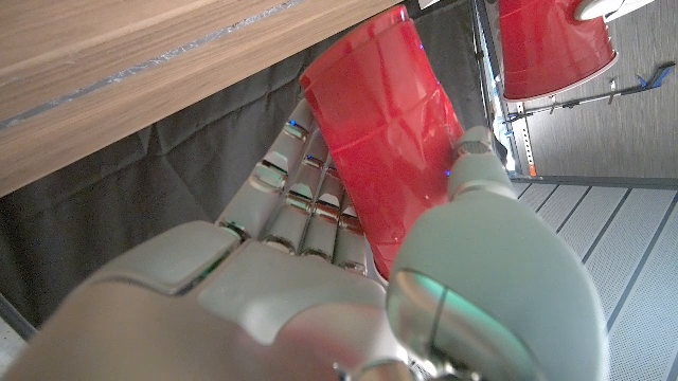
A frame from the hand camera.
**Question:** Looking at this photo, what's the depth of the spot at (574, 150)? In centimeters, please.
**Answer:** 179.5 centimeters

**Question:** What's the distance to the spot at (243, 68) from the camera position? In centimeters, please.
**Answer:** 51.5 centimeters

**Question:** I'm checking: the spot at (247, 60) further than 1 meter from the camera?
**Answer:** nope

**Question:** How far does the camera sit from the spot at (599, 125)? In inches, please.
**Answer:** 63.7 inches

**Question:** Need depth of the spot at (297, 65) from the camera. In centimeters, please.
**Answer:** 65.0 centimeters

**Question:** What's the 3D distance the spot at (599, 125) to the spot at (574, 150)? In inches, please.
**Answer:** 8.6 inches

